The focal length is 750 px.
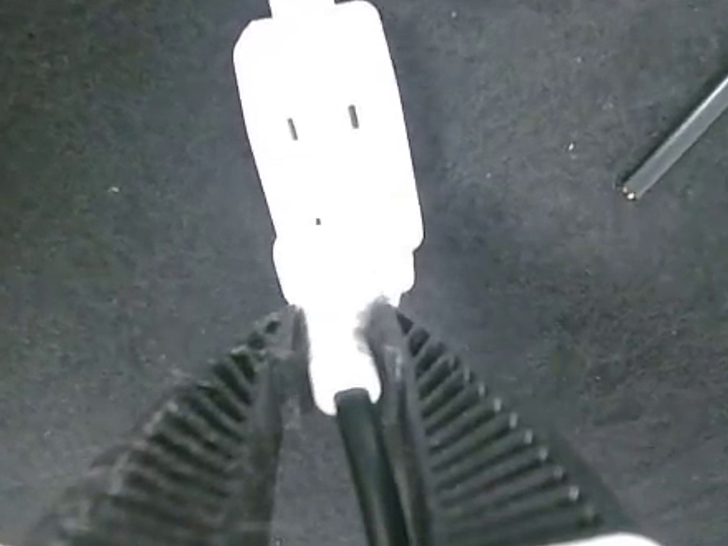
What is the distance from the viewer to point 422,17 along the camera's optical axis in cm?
14.6

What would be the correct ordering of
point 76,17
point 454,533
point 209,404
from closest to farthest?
point 454,533, point 209,404, point 76,17

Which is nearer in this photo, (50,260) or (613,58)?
(613,58)

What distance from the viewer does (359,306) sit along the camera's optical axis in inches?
5.37

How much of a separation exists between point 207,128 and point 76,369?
73 mm

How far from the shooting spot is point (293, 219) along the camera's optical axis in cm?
14.4

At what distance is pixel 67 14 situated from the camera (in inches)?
5.82

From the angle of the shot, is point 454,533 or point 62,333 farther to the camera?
point 62,333

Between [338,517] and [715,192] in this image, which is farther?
[338,517]

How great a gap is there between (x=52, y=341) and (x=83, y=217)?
35 mm

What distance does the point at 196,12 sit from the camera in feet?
0.48

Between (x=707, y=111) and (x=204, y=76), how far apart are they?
0.10 m

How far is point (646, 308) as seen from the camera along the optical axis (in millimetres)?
175

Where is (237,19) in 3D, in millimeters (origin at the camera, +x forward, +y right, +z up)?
(147, -25, 50)

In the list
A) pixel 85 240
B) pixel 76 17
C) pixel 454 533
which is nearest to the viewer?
pixel 454 533

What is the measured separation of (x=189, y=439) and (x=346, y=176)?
0.200ft

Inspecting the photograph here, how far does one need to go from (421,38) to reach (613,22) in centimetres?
3.8

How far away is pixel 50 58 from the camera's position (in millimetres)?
152

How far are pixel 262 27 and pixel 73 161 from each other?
52 millimetres

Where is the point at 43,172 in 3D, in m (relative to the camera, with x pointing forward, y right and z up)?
(0.164, -0.069, 0.022)

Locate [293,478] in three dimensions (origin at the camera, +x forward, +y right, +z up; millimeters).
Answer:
(203, -19, -55)

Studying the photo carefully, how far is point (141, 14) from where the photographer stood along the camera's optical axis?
0.15m

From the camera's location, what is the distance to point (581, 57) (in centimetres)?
14.8
